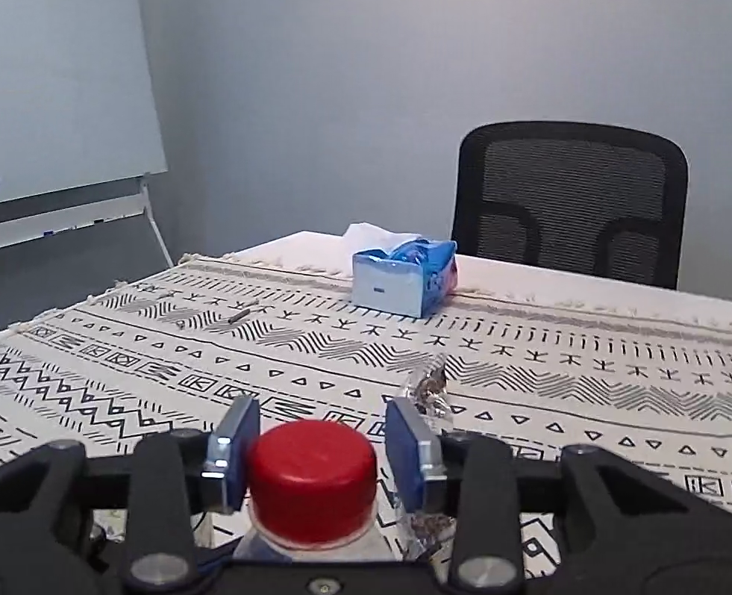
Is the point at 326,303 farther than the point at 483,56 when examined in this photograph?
No

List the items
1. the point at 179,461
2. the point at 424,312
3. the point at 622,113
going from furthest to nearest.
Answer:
the point at 622,113 → the point at 424,312 → the point at 179,461

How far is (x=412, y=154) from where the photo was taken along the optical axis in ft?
5.973

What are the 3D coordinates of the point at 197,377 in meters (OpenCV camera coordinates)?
(-0.166, 0.080, 0.534)

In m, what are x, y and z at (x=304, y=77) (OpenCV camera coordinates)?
(-0.220, -0.810, 1.938)

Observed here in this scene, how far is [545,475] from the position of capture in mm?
89

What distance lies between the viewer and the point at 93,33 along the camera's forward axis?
1.827 m

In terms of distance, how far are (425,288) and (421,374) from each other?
0.165 m

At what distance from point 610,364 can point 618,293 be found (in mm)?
271

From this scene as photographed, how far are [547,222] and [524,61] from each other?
820 millimetres

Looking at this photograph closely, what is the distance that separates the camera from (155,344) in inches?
23.75

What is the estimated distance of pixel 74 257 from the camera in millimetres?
1904

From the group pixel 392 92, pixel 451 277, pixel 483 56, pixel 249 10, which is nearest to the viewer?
pixel 451 277

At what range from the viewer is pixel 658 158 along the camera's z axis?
2.817 ft

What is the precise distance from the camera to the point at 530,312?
0.713 meters

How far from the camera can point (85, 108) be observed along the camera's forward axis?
72.13 inches

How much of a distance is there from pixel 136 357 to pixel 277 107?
166.3 centimetres

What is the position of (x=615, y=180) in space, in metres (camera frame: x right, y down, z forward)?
(0.453, -0.206, 0.921)

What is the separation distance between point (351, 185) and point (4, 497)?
1.940 meters

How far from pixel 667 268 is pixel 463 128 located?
3.312ft

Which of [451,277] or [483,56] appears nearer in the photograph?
[451,277]

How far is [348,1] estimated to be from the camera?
5.834 ft
